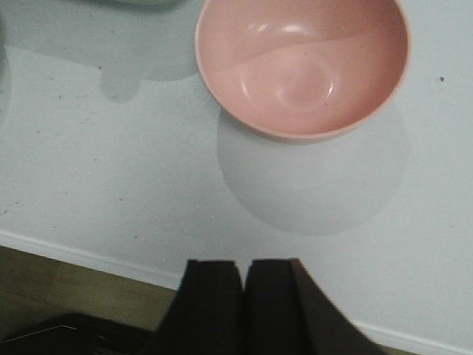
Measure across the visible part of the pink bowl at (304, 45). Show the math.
Actual size ≈ 13.3 cm
Opposite edges: (196, 52), (409, 52)
Size in pixels = 409 − 196 = 213 px
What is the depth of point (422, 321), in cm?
27.9
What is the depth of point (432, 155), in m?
0.31
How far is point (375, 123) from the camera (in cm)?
31.9
